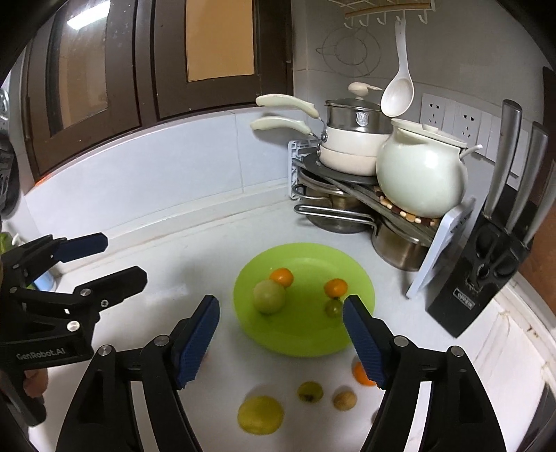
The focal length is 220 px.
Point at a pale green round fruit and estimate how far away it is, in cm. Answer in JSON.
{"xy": [269, 294], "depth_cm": 28.7}
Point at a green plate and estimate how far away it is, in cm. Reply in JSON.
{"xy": [300, 330], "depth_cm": 27.9}
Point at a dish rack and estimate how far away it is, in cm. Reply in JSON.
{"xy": [439, 237], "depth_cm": 22.0}
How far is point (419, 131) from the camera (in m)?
0.20
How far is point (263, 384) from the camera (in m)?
0.22
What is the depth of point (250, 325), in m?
0.28
